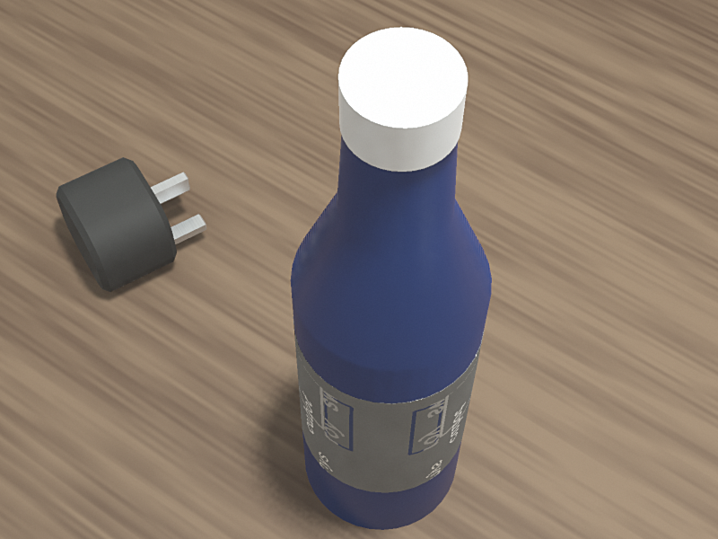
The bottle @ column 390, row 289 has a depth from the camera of 33.0 centimeters.
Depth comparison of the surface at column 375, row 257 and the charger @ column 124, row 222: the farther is the charger @ column 124, row 222.
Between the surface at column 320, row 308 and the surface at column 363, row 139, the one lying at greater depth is the surface at column 320, row 308.
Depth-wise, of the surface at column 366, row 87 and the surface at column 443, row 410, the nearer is the surface at column 366, row 87.
